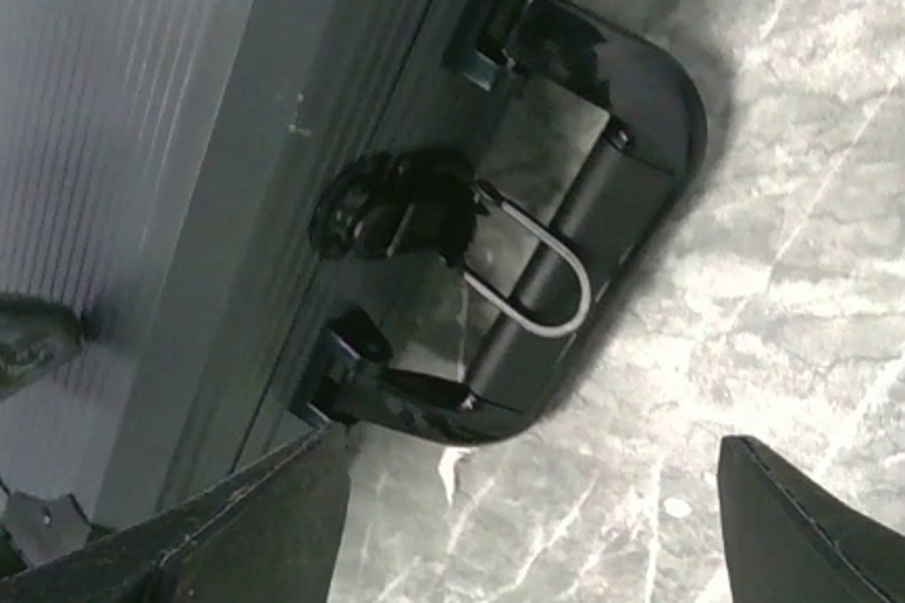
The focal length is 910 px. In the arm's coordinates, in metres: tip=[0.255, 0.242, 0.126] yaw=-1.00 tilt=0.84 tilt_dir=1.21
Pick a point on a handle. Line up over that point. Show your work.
Handle: pixel (537, 38)
Where the gripper would land: (778, 325)
Offset right in the picture ≈ -0.046 m
Offset up in the picture ≈ 0.072 m
Picture right, in the arm's axes = (cos(yaw), sin(yaw)) = (cos(-1.00), sin(-1.00)) = (0.540, -0.841)
Picture up, in the arm's axes = (-sin(yaw), cos(yaw)) = (0.841, 0.540)
Move = offset right × picture right + offset up × picture up = -0.046 × (0.540, -0.841) + 0.072 × (0.841, 0.540) = (0.036, 0.078) m
Goal = tip + move = (0.255, 0.242) + (0.036, 0.078) = (0.291, 0.320) m
Length of the move = √(0.036² + 0.078²) = 0.086 m
Lined up before the move (within 0.02 m)? 0.086 ≥ 0.02, so no
